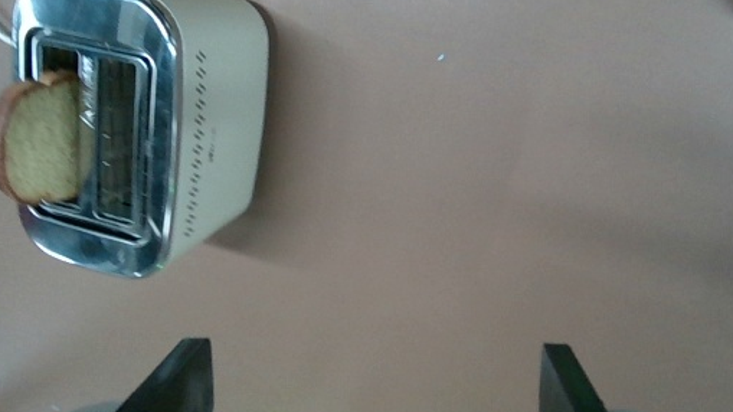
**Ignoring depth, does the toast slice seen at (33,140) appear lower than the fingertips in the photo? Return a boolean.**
false

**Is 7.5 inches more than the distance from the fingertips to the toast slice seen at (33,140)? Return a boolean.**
false

